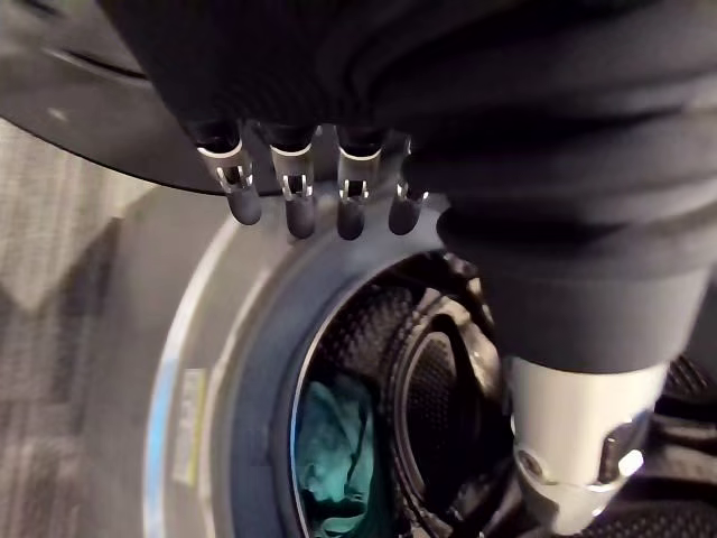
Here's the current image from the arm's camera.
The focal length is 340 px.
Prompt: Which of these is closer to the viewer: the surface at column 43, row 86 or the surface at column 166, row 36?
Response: the surface at column 166, row 36

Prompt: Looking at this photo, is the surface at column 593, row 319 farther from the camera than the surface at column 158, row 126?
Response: no

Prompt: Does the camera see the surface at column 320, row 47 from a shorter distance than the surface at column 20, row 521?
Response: yes

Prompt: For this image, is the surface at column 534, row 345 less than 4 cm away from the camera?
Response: no

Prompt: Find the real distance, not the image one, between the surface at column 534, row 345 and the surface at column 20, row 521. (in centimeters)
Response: 54.4 cm

